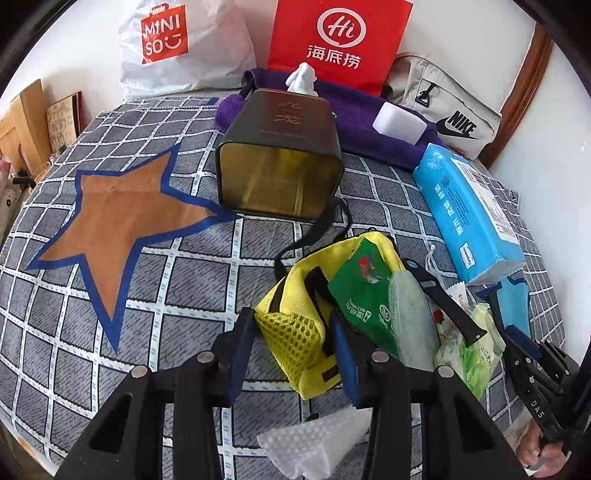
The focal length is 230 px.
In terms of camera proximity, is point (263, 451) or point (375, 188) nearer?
point (263, 451)

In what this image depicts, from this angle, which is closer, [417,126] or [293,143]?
[293,143]

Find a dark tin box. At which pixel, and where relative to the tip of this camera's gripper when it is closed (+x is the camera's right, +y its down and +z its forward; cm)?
(281,169), offset (-0.6, -8.9, 0.4)

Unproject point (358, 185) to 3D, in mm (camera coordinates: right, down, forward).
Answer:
(67, -72, 215)

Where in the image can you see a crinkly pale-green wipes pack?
(473, 351)

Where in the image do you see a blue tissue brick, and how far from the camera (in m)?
(469,210), 0.162 m

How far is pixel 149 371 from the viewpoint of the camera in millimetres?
62

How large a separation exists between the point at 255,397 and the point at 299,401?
0.94 inches

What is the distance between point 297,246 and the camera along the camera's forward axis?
0.513 feet

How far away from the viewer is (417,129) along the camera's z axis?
0.909 feet

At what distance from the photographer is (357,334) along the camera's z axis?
8.9 cm

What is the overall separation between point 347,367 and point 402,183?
230 millimetres

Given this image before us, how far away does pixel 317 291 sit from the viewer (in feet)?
0.358

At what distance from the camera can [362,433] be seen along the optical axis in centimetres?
8.7

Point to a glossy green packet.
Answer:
[366, 295]

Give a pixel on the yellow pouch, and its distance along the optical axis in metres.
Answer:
(296, 332), 0.097 metres

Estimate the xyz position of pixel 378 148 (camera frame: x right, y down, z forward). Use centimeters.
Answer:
(10.1, -12.6, 23.1)

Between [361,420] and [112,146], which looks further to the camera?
[112,146]

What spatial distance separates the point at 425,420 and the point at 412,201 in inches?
8.86

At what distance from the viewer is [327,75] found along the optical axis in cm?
31.7

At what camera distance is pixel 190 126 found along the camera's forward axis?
22.1 centimetres

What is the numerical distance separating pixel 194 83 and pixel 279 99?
22.9 cm
